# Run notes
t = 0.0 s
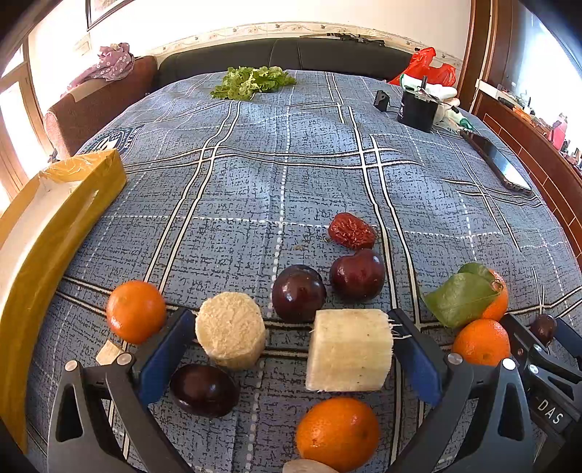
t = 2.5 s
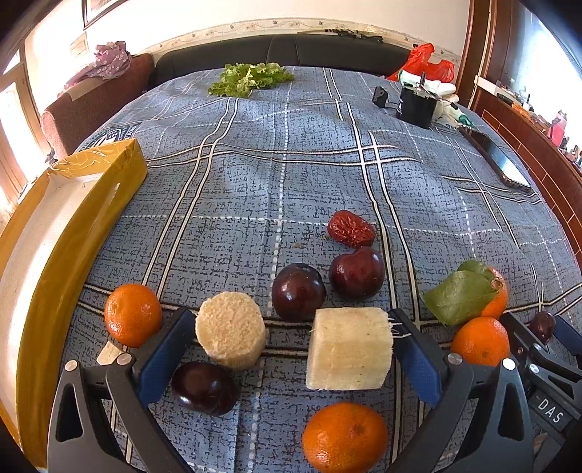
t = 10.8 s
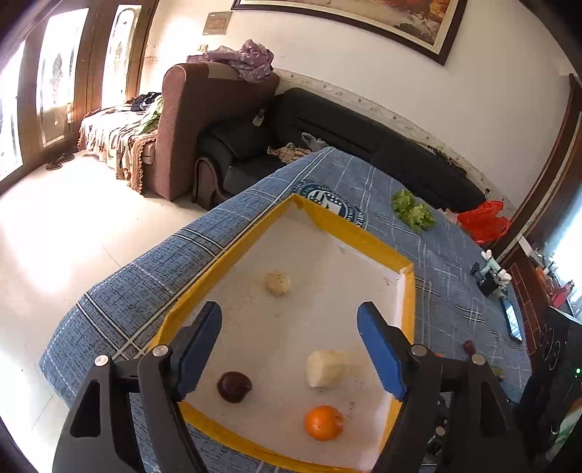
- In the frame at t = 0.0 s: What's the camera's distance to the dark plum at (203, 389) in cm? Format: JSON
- {"result_cm": 7.0}
